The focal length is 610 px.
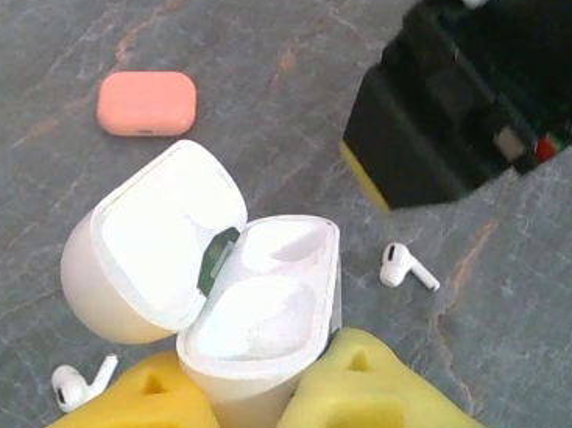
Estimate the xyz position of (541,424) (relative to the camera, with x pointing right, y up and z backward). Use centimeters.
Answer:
(11.9, -9.8, -30.6)

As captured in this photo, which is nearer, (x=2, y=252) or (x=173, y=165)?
(x=173, y=165)

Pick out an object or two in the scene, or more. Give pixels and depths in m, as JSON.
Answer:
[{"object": "white charging case", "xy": [254, 326], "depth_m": 0.092}, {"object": "pink case", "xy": [145, 103], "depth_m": 0.360}]

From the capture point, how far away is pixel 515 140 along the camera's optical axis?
0.649 feet

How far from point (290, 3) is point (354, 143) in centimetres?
23.5

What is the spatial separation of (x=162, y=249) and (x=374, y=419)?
0.039 meters

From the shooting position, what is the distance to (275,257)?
11.3 cm

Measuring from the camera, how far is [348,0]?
0.453 meters

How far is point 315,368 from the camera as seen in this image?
0.081m

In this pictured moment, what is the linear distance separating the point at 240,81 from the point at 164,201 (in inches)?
12.13

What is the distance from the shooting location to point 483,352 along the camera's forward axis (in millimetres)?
322

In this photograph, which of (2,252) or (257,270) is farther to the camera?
(2,252)

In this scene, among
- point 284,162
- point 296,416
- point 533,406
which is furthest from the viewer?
point 284,162

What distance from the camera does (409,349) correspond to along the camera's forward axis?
31.9 cm

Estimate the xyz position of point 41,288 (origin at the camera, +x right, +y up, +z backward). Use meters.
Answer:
(-0.127, -0.039, -0.314)

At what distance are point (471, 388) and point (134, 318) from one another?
0.265m

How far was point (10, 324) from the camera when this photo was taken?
0.996ft

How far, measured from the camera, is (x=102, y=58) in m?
0.401
